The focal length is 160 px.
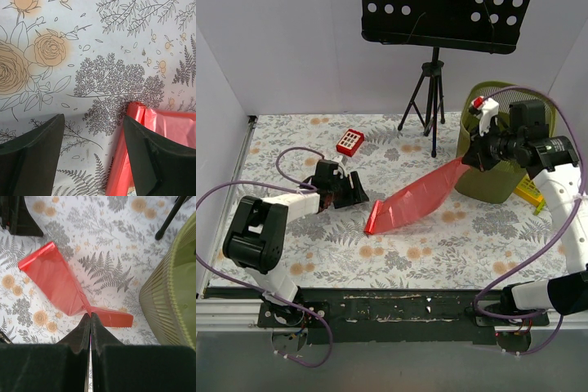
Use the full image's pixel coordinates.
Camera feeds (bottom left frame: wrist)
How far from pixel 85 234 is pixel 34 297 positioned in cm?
22.8

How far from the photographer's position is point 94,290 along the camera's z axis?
435 mm

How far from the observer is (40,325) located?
441 mm

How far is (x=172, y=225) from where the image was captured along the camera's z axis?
429 mm

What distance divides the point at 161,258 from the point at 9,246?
43.4cm

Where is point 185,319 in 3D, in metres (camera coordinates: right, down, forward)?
(0.217, 0.064, 0.401)

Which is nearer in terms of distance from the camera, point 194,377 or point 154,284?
point 194,377

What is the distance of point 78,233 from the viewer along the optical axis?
45.1 cm

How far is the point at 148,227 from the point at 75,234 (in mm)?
200

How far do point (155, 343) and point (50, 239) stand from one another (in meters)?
0.403

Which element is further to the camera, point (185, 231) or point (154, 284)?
point (154, 284)

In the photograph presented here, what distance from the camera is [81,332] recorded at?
0.095m

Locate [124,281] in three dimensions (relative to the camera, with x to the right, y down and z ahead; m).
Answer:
(0.071, -0.034, 0.429)

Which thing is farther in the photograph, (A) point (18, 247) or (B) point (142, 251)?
(A) point (18, 247)

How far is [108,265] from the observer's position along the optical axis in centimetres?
43.7

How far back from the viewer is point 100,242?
443 mm

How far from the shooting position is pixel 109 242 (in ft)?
1.448
